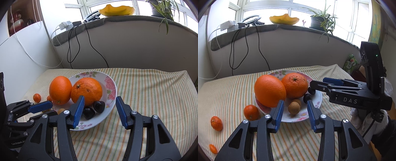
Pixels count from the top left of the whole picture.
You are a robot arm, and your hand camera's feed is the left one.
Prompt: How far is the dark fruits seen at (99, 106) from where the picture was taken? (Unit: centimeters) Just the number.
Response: 13.4

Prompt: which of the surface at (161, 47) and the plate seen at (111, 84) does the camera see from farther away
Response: surface at (161, 47)

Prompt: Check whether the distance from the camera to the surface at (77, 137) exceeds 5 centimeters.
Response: yes

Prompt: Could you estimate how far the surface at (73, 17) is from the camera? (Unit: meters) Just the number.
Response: 0.686

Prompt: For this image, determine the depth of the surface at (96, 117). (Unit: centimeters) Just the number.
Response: 13.4

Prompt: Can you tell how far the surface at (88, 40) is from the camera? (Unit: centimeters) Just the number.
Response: 37.1

